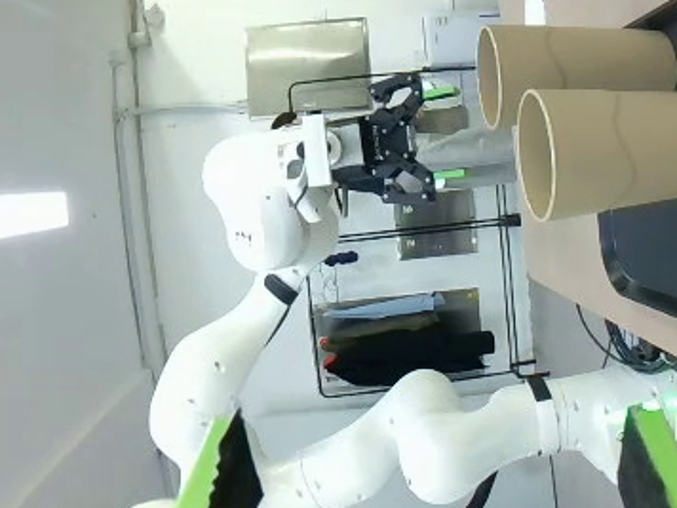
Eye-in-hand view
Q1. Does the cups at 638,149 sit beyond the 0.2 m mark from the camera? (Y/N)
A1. Y

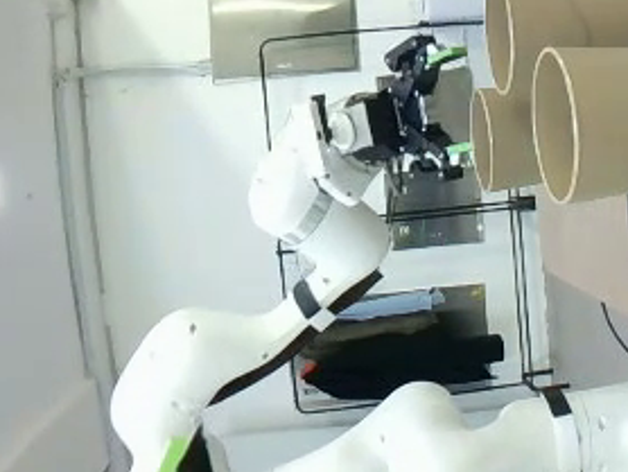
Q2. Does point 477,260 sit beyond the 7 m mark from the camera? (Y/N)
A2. N

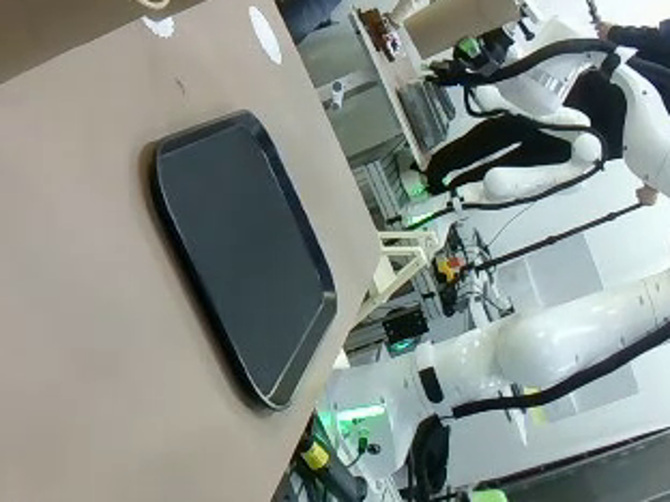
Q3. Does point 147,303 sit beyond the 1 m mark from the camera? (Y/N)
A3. N

